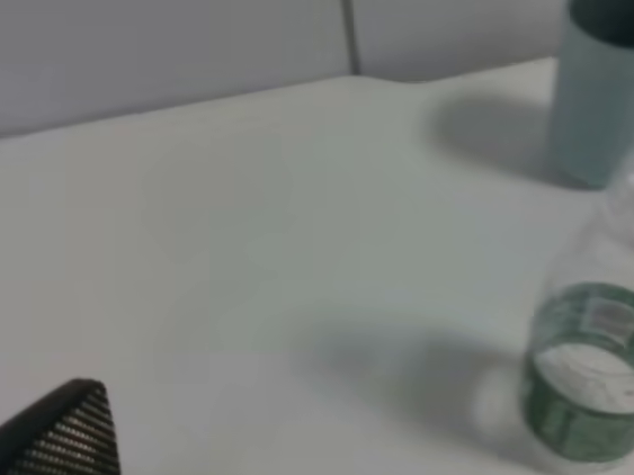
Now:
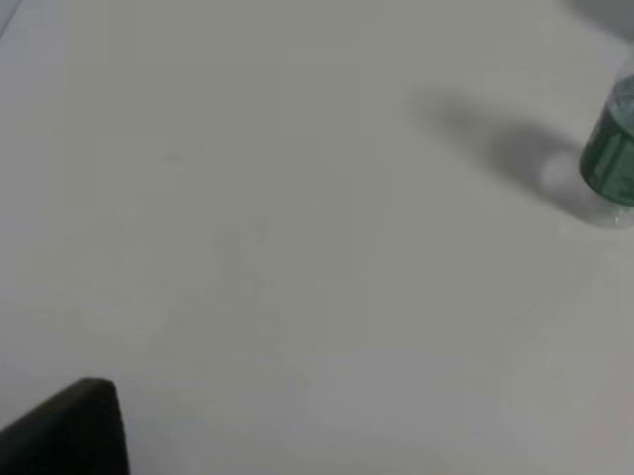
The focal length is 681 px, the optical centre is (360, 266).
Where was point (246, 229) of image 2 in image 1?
out of view
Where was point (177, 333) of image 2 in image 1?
out of view
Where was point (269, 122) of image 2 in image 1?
out of view
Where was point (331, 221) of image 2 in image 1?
out of view
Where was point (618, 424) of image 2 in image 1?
out of view
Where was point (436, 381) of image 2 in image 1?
out of view
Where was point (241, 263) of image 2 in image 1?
out of view
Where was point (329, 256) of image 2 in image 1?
out of view
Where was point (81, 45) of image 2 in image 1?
out of view
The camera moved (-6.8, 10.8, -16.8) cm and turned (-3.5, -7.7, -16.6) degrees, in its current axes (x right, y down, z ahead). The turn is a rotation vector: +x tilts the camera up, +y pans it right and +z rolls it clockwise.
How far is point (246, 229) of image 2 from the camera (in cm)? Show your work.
Match in image 1: out of view, so can't triangulate
Estimated depth ≈ 37.8 cm
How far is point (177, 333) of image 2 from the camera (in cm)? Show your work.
Match in image 1: out of view, so can't triangulate
Estimated depth ≈ 33.4 cm
